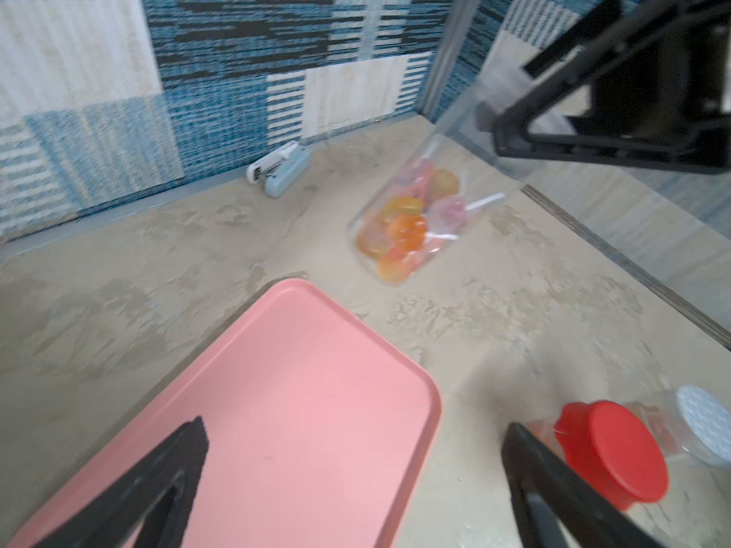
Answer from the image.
Query: Estimate the distance between the fingertips and the tray near x=291, y=379.
Result: 22.2cm.
Query: Verify: TCP axis passes within 3cm of the tilted jar near x=433, y=209.
Result: Nope.
Query: How far ahead of your fingertips is the tilted jar near x=433, y=209, counting only the way the gripper faces?
Result: 11.0cm.
